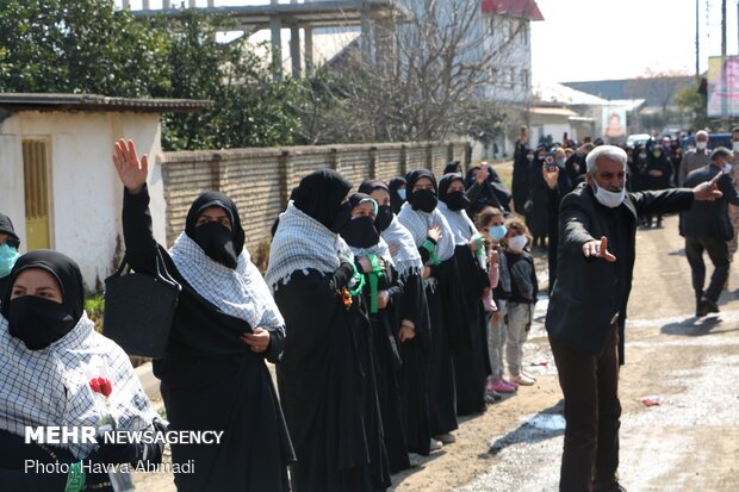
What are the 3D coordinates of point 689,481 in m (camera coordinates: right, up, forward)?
(1.89, -1.39, 6.85)

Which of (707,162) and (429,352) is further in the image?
(707,162)

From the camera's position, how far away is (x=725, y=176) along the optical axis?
523 inches

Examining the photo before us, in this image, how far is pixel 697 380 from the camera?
9.69m

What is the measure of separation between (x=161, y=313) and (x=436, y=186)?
4.36 m

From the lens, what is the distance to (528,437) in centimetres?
814

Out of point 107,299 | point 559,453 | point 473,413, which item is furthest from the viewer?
point 473,413

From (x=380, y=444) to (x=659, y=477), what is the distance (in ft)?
5.72

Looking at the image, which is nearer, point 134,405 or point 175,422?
point 134,405

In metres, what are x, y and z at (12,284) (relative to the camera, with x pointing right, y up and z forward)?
(-1.18, -0.13, 3.83)

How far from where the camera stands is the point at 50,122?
40.1ft

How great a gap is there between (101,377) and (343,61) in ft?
89.4

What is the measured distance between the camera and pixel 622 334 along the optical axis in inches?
252

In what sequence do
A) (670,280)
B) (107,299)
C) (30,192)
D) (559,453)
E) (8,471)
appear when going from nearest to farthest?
(8,471) < (107,299) < (559,453) < (30,192) < (670,280)

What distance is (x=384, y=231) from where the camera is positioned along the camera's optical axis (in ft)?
24.9

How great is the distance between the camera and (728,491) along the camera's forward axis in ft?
21.6

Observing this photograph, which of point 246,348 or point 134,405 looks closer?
point 134,405

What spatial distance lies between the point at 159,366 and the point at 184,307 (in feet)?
1.03

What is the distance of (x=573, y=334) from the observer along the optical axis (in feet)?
19.2

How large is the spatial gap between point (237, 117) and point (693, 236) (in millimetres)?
10318

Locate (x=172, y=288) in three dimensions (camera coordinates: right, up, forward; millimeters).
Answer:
(-782, -170, 4609)

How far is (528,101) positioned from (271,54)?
13.6m

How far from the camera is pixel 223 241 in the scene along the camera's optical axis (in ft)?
16.6
